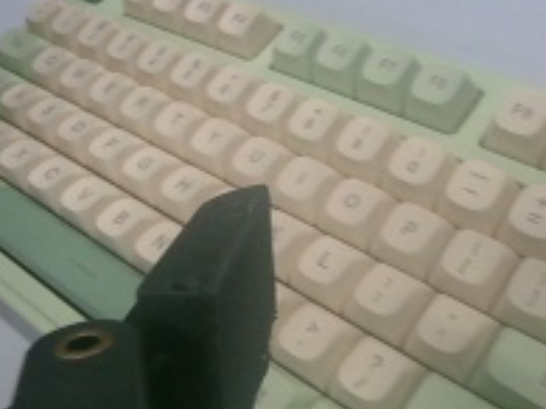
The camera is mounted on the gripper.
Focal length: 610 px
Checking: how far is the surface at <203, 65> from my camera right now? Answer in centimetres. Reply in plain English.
The depth of the surface at <203, 65> is 22.2 cm.
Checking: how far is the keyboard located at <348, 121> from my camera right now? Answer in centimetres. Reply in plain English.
The depth of the keyboard located at <348, 121> is 18.8 cm.
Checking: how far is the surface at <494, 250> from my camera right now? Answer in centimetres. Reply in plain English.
The depth of the surface at <494, 250> is 14.5 cm.
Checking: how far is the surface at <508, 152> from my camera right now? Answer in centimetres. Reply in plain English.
The depth of the surface at <508, 152> is 16.5 cm.
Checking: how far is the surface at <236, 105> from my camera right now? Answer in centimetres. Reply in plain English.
The depth of the surface at <236, 105> is 20.7 cm.
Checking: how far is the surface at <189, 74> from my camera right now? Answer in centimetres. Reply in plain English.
The depth of the surface at <189, 74> is 22.3 cm.
